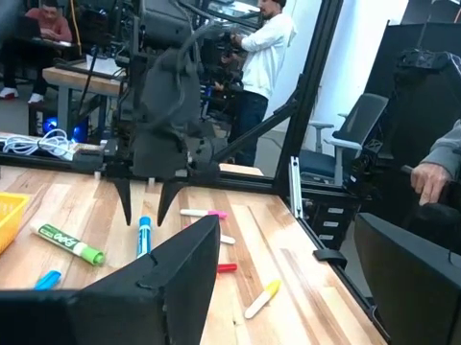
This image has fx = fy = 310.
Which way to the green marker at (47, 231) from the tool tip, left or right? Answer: Left!
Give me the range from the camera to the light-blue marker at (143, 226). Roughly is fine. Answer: Maybe 49 cm.
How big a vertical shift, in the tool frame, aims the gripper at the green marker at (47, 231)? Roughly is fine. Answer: Offset is 16 cm down.
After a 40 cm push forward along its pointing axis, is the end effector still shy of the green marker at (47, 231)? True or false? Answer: false
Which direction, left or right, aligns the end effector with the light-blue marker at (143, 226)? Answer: The answer is left.
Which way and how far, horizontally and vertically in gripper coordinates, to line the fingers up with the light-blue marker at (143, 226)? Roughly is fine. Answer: Shift 20 cm left and 19 cm down.
